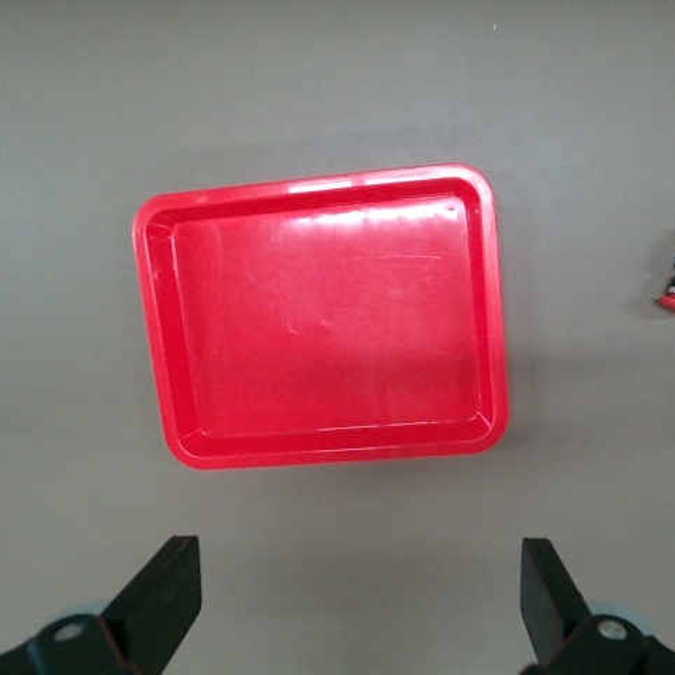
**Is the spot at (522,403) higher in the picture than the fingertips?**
yes

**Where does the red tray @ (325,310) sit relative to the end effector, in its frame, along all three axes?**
left by 59 millimeters / up by 63 millimeters / forward by 366 millimeters

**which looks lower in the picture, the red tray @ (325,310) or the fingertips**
the fingertips

